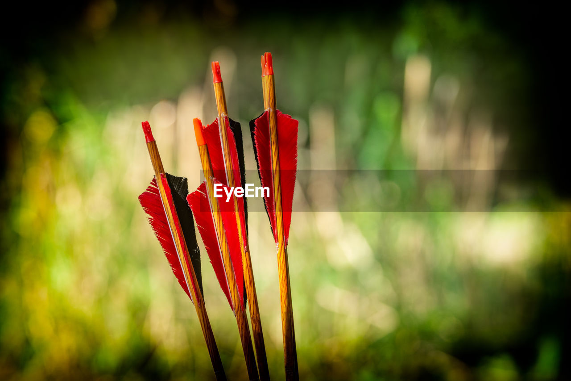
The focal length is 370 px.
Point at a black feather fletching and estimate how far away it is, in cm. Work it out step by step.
Location: (185, 221)
Edges: (174, 175), (203, 295)
Apparent size = sqrt((203 - 174)^2 + (295 - 175)^2) = 123 px
True size ≈ 9.5 cm
Distance from the camera = focal length * true size / apparent size = 370 * 9.5 / 123 = 28.6 cm
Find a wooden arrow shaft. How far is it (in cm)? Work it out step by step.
Location: (280, 240)
Edges: (269, 75), (291, 379)
Apparent size = sqrt((291 - 269)^2 + (379 - 75)^2) = 305 px
True size ≈ 22.7 cm
Distance from the camera = focal length * true size / apparent size = 370 * 22.7 / 305 = 27.5 cm
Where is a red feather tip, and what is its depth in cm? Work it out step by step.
Location: (284, 163)
Edges: (277, 110), (285, 244)
Apparent size = sqrt((285 - 277)^2 + (244 - 110)^2) = 134 px
True size ≈ 10.1 cm
Distance from the camera = focal length * true size / apparent size = 370 * 10.1 / 134 = 27.9 cm
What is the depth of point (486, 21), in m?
0.402
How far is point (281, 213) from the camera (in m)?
0.272
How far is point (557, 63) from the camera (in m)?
0.401
